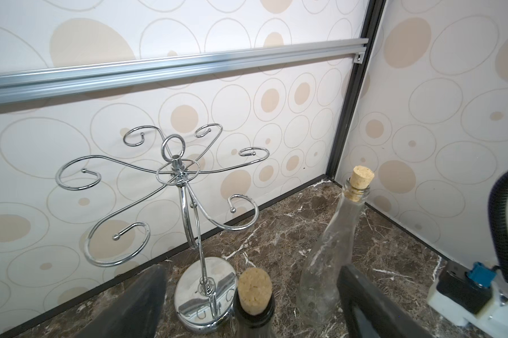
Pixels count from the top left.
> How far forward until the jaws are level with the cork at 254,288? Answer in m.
0.014 metres
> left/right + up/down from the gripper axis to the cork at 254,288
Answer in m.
Right 0.002 metres, then down 0.032 metres
